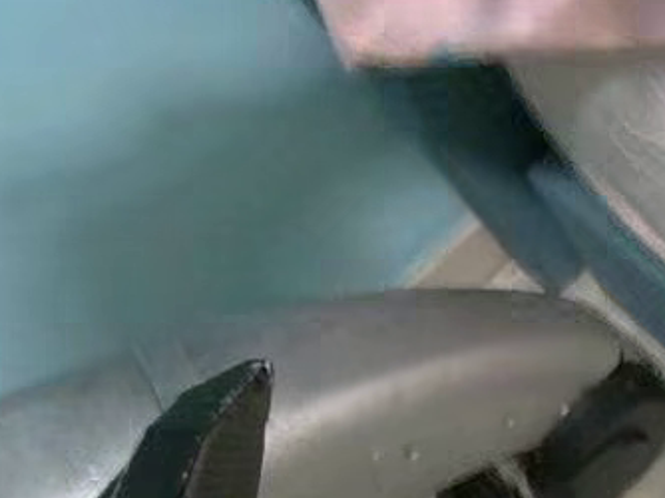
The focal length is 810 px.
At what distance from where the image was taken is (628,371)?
32.4 centimetres

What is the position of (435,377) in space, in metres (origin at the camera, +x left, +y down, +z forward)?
(-0.036, 0.046, 0.283)

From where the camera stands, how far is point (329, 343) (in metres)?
0.28

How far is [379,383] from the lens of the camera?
0.27 m

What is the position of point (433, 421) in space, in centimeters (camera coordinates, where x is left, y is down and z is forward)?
(-3.6, 6.2, 28.8)

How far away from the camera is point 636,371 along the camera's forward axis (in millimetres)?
327

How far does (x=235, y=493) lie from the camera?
9.4 cm

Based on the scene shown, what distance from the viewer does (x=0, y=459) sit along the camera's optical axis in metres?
0.24

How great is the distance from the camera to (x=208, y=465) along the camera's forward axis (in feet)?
0.29

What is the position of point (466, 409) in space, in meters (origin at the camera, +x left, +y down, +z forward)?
(-0.049, 0.060, 0.295)

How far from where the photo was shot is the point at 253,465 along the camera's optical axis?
0.10 metres

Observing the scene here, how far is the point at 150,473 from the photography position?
8.4 centimetres
